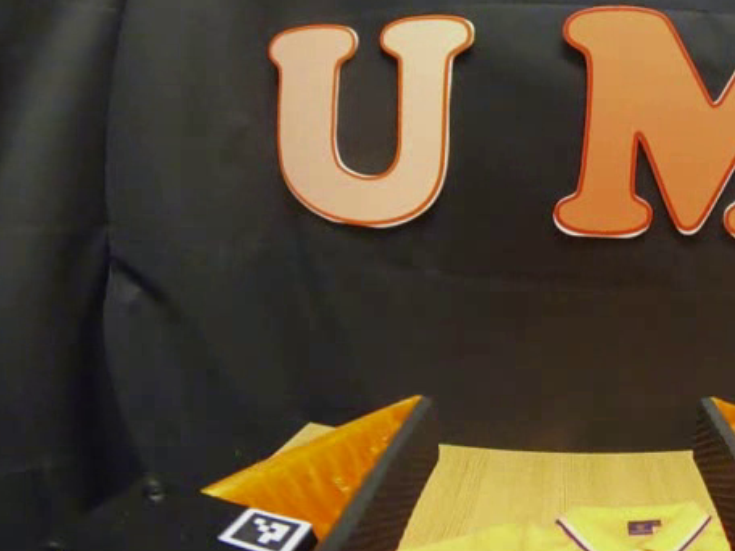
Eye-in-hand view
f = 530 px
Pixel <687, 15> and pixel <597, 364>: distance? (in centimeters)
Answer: 54.5 cm
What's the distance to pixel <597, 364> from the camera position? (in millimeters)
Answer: 654 mm
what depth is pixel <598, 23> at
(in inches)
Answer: 19.7 in
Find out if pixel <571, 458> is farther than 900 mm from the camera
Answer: No
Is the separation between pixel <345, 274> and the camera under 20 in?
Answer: No
